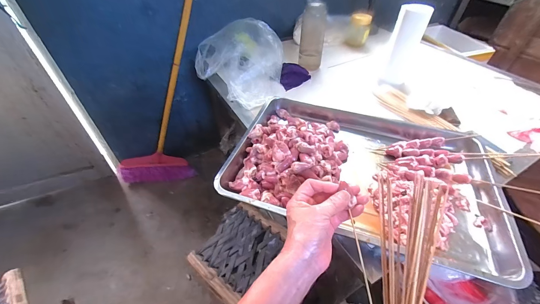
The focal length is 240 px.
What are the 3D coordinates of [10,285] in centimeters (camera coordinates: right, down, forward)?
(-59.8, 30.8, 56.5)

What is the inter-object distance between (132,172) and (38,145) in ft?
1.08

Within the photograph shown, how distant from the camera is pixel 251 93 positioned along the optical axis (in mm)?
698

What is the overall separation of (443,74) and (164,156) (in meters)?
1.08

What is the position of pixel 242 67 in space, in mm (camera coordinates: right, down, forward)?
(-86, -269, 778)

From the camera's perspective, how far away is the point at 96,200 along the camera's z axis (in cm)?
102.1

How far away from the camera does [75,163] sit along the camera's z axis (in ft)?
3.35

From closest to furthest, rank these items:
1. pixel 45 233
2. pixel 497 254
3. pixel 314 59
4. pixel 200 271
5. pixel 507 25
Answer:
pixel 497 254
pixel 200 271
pixel 314 59
pixel 45 233
pixel 507 25

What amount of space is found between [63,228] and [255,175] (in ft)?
3.08

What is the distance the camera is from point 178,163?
3.544 feet

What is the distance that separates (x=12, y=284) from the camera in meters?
0.57

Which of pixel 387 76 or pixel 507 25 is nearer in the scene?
pixel 387 76

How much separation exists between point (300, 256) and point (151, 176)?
36.98 inches

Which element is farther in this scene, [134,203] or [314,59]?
[134,203]

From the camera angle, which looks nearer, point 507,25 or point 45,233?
point 45,233

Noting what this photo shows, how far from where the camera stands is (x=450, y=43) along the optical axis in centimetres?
124.3

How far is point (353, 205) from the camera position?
0.35 m

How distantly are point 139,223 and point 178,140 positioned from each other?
14.25 inches

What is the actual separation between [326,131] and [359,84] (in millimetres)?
262

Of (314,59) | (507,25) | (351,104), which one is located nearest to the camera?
(351,104)

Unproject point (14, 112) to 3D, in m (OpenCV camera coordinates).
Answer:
(-0.857, -0.133, 0.820)

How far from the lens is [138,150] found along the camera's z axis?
3.413 feet

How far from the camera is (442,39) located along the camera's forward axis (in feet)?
4.11
